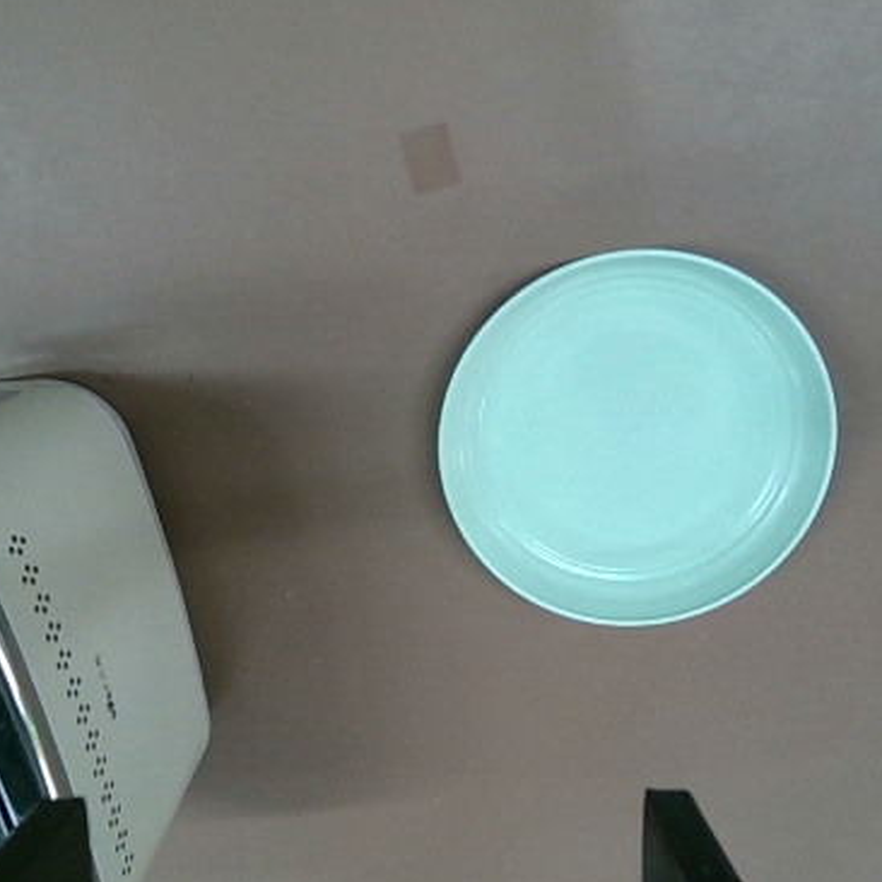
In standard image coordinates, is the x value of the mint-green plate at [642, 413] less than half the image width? No
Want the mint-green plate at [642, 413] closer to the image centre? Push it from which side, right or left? Right
